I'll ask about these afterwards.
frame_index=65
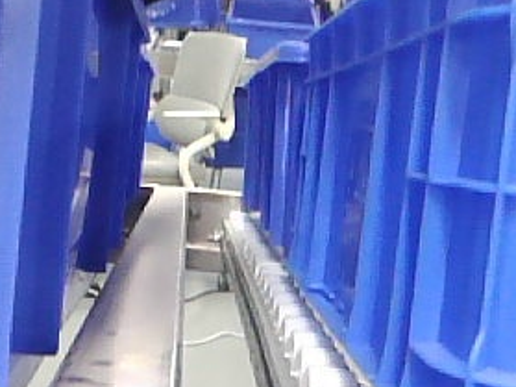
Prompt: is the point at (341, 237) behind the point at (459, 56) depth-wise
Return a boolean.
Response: True

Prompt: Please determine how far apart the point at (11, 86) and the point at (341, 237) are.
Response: Approx. 11.0 inches

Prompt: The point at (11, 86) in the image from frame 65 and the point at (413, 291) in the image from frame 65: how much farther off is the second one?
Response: Approx. 2.8 inches

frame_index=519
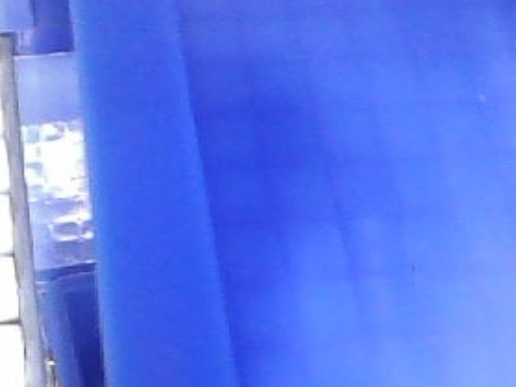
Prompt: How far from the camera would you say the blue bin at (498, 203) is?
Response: Approx. 12.2 inches

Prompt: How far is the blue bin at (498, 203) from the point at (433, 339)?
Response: Approx. 2.3 inches

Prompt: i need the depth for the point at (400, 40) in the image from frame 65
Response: Approx. 14.1 inches

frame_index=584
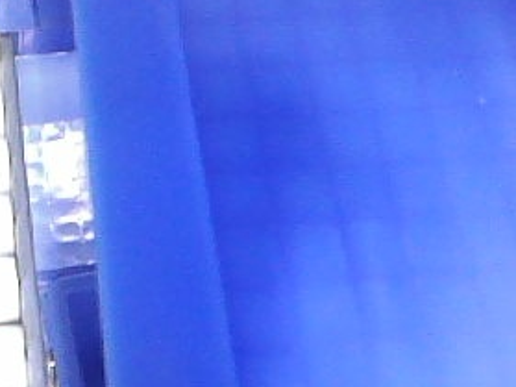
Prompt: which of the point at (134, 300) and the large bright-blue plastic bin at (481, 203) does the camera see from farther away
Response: The large bright-blue plastic bin at (481, 203)

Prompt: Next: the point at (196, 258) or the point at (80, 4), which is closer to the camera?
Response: The point at (196, 258)

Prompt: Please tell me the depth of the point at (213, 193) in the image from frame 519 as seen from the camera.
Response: Approx. 12.1 inches

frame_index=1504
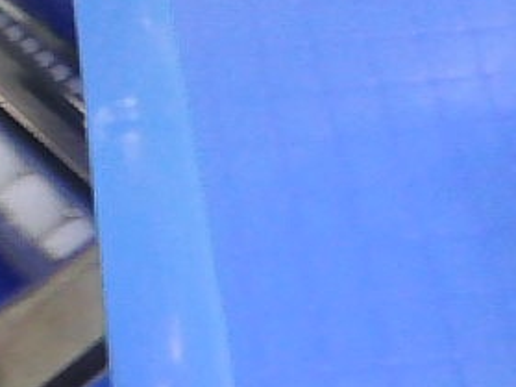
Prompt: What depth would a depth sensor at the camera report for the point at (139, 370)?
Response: Approx. 3.7 inches

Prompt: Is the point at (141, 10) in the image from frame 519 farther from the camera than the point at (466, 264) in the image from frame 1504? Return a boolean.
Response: False

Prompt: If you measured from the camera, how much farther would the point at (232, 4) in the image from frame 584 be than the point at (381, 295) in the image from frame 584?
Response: Approx. 2.4 inches

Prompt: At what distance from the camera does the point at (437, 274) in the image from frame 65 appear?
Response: Approx. 11.5 inches

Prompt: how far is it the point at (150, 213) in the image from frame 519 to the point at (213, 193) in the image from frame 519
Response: Approx. 7.5 inches

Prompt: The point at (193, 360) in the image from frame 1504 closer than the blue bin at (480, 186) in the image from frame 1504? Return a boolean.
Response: True

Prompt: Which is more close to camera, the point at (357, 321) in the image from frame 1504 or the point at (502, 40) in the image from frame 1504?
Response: The point at (357, 321) in the image from frame 1504

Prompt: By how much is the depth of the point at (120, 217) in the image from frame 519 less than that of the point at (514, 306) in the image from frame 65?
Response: 5.7 inches

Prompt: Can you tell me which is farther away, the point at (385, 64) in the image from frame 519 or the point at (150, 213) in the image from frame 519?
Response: The point at (385, 64) in the image from frame 519

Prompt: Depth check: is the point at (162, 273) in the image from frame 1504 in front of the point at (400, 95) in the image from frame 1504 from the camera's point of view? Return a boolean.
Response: True

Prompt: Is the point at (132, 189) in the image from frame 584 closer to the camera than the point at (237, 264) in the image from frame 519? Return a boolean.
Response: True

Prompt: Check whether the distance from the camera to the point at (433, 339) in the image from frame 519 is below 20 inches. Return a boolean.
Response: True

